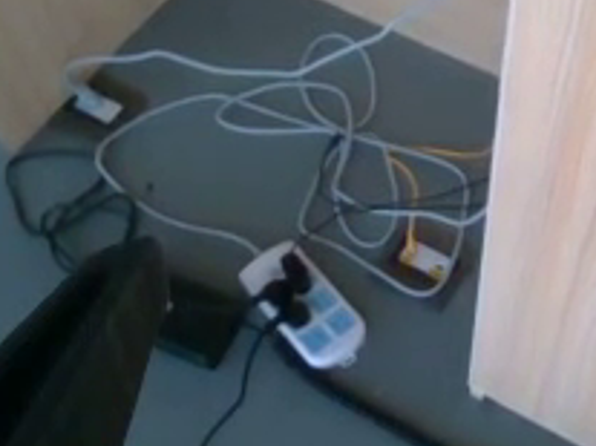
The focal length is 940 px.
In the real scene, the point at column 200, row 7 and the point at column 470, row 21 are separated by 0.4 m, point to point.
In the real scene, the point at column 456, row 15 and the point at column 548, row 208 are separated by 0.6 m, point to point.
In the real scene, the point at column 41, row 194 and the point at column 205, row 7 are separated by 0.3 m, point to point.
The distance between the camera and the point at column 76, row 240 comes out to 1.2 m.
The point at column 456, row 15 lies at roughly 1.2 m from the camera.
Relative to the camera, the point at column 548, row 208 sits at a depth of 0.7 m.
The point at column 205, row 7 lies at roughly 1.4 m from the camera.
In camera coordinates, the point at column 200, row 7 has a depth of 1.4 m.
